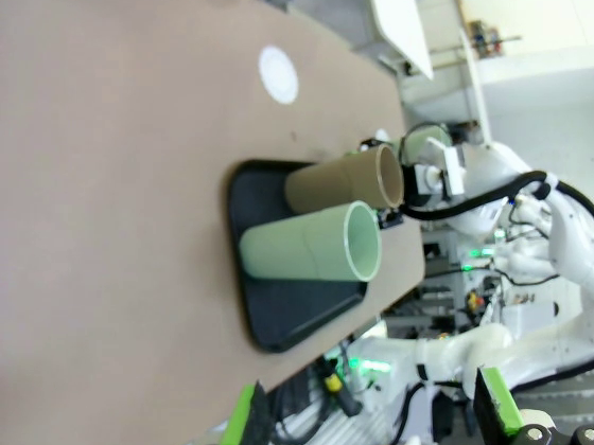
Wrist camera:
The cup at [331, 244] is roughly seven centimetres across.
